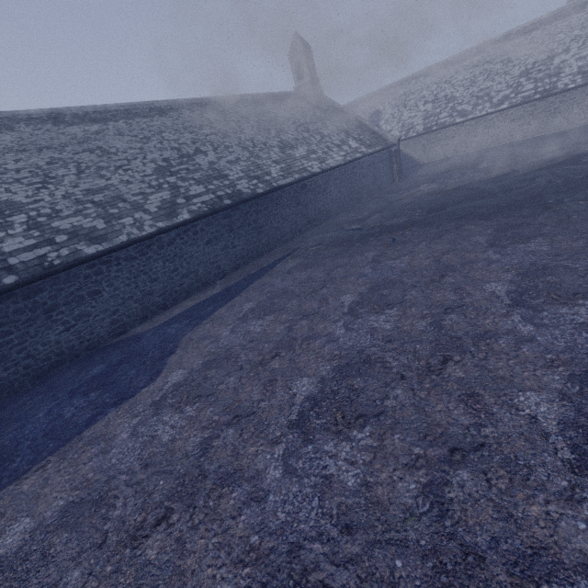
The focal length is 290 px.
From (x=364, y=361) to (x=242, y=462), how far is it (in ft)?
8.70

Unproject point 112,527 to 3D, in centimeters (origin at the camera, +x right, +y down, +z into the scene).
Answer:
(-241, 310, 390)

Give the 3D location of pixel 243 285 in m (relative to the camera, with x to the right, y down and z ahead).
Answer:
(-2.01, -0.34, 11.59)

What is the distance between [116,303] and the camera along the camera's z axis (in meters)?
10.2

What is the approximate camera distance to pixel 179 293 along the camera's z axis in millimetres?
11875

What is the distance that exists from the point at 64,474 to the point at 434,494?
19.1ft

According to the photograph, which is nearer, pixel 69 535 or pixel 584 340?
pixel 69 535

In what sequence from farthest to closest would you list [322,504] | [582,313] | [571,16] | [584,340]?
[571,16]
[582,313]
[584,340]
[322,504]

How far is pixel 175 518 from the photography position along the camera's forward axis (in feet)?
12.4

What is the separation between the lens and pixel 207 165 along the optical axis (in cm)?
1440

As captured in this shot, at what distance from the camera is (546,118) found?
951 inches

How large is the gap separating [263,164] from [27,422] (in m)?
14.3

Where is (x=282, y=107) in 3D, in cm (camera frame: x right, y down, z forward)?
(-85, -1383, 2175)

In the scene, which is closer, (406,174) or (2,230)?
(2,230)

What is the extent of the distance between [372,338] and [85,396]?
7052mm

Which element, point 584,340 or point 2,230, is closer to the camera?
point 584,340

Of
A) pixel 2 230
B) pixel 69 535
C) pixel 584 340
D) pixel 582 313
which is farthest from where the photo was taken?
pixel 2 230

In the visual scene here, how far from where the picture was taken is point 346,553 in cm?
292

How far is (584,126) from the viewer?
22406mm

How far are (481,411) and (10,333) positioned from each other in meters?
11.5

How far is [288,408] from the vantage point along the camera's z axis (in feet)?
16.1

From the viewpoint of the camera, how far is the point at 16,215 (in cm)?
961

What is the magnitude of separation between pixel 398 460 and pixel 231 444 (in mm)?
2469
